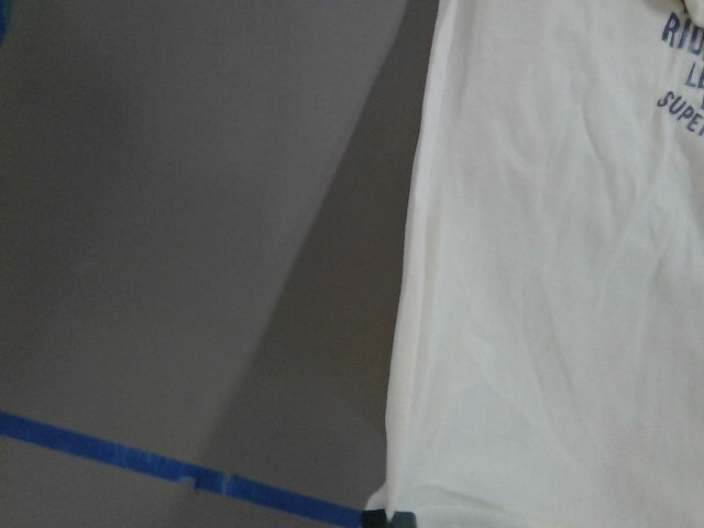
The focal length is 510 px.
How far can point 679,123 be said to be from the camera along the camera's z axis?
0.923 ft

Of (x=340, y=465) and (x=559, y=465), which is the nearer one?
(x=340, y=465)

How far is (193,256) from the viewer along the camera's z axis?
23.8 cm

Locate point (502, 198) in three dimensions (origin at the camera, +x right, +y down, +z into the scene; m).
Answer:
(0.077, -0.035, 0.263)

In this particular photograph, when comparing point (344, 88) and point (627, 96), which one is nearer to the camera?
point (344, 88)

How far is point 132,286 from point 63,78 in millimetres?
95

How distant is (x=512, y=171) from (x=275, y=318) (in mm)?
141

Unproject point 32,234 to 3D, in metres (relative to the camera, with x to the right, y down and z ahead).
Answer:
(-0.141, -0.014, 0.225)

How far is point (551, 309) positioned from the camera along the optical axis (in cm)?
27.5

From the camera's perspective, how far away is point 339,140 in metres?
0.243

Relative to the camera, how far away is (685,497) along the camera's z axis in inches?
12.03

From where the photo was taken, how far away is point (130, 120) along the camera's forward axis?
0.229 meters

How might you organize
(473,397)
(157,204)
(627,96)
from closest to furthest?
(157,204) < (473,397) < (627,96)

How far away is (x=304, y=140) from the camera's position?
241mm

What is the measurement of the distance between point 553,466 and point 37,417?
260 mm

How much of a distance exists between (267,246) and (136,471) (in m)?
0.122

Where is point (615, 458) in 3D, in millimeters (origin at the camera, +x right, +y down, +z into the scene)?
(151, 110, 293)

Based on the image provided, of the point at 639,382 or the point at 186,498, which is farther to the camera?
the point at 639,382

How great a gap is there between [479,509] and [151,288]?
0.192m

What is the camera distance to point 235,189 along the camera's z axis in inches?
9.39

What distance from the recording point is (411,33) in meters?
0.246

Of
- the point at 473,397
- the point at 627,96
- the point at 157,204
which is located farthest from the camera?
the point at 627,96

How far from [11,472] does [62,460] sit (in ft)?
0.072
